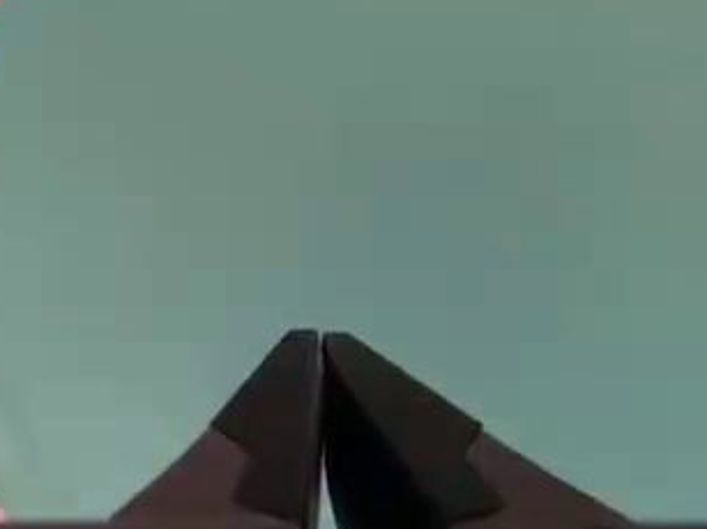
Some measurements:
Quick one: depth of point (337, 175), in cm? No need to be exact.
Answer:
15 cm
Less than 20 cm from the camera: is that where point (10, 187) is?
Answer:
yes
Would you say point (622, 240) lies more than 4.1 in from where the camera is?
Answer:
yes
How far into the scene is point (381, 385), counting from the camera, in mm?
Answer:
86 mm
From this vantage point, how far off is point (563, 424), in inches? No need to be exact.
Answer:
6 in
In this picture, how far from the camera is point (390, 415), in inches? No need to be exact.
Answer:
3 in
